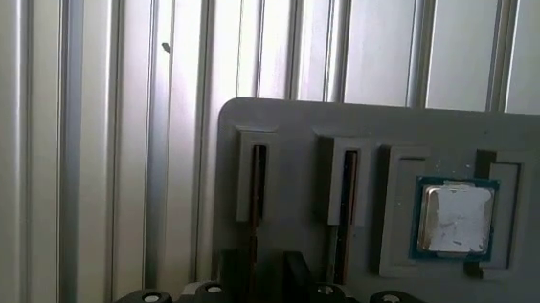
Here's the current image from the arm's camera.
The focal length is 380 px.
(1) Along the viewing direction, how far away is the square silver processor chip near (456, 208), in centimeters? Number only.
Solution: 16
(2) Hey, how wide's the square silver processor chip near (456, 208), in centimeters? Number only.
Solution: 3
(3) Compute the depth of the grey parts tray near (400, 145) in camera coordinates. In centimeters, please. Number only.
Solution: 16
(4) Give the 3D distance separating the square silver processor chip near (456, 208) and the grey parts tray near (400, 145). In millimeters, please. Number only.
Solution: 36
